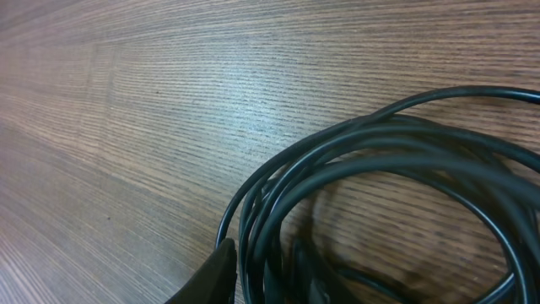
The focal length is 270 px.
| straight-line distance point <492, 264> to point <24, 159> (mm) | 403 |
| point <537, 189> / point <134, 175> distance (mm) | 204 |
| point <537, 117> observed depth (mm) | 86 |
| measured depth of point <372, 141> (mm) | 101 |
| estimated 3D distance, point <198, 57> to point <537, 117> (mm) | 160 |
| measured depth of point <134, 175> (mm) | 191 |
